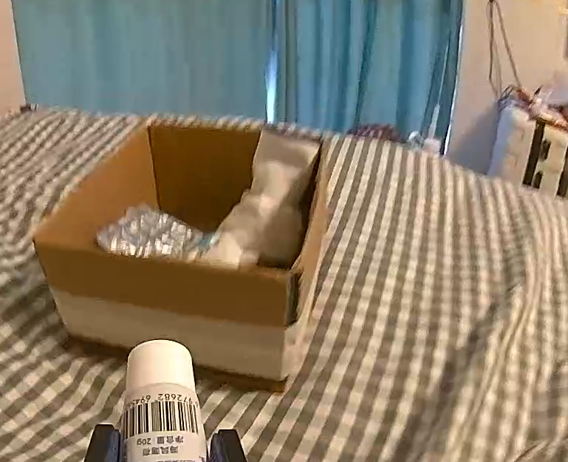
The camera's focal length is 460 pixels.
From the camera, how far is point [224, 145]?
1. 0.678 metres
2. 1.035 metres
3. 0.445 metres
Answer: 3.
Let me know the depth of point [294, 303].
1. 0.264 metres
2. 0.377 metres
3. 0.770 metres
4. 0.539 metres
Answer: 1.
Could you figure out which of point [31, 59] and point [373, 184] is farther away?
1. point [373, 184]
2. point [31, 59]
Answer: 2.
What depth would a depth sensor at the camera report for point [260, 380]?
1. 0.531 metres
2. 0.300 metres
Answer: 2.
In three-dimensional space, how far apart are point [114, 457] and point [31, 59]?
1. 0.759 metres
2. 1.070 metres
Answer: 2.
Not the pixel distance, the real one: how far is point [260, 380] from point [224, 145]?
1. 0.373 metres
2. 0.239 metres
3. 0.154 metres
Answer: 2.
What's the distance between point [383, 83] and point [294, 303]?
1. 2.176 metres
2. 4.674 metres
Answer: 1.
